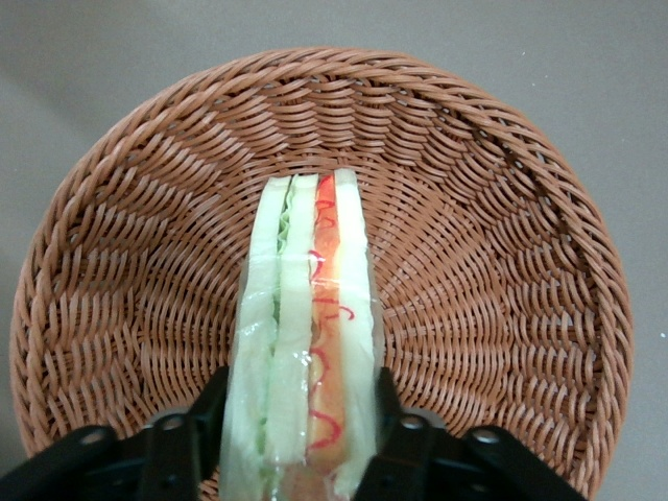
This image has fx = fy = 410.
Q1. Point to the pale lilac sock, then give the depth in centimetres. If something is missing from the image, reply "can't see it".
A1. can't see it

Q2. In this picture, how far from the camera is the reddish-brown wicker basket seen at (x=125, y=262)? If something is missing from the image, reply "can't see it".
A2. 21.6 centimetres

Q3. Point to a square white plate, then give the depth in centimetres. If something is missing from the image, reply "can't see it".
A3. can't see it

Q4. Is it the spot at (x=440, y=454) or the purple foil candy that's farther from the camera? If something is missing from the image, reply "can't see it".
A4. can't see it

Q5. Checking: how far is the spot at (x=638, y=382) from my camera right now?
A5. 25.5 centimetres

